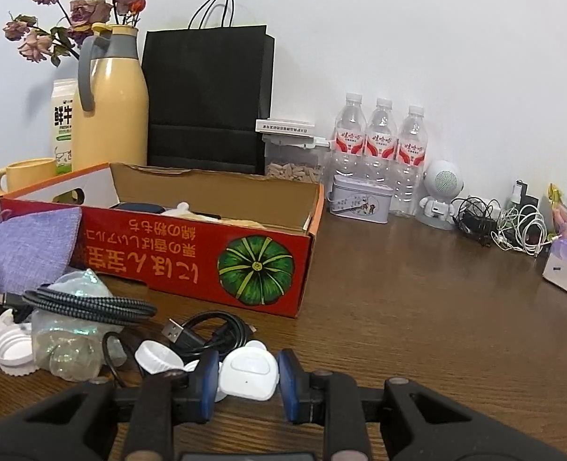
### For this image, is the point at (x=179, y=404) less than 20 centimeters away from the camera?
Yes

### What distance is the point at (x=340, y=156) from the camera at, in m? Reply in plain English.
The camera is separated from the point at (x=340, y=156) by 0.660 meters.

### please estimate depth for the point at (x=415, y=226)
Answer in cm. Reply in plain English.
From the lens, the point at (x=415, y=226) is about 62.8 centimeters away.

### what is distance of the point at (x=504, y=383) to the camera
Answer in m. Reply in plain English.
In camera coordinates, the point at (x=504, y=383) has a depth of 0.218 meters.

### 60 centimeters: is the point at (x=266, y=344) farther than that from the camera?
No

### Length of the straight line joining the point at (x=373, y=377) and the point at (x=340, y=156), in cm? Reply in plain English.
The straight-line distance between the point at (x=373, y=377) and the point at (x=340, y=156) is 50.6 centimeters.

